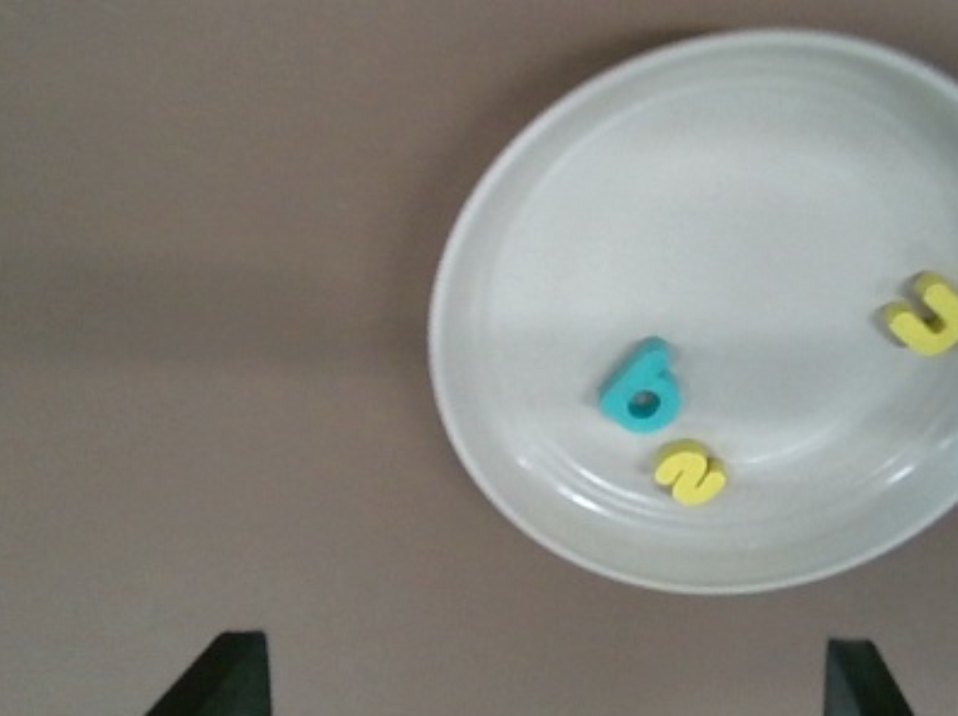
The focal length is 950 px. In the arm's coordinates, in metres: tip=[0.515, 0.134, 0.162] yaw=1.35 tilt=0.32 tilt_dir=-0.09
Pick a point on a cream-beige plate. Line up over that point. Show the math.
Cream-beige plate: pixel (759, 142)
Spot straight below the gripper: (556, 296)
Error right in the picture ≈ 0.064 m
Error up in the picture ≈ 0.049 m
Picture right, in the arm's axes = (cos(yaw), sin(yaw)) = (cos(1.35), sin(1.35)) = (0.219, 0.976)
Picture up, in the arm's axes = (-sin(yaw), cos(yaw)) = (-0.976, 0.219)
Move = error right × picture right + error up × picture up = 0.064 × (0.219, 0.976) + 0.049 × (-0.976, 0.219) = (-0.034, 0.073) m
Target = tip + move = (0.515, 0.134) + (-0.034, 0.073) = (0.481, 0.207) m
Distance to move = √((-0.034)² + 0.073²) = 0.081 m
Lined up to begin with (within 0.02 m)? 0.081 ≥ 0.02, so no
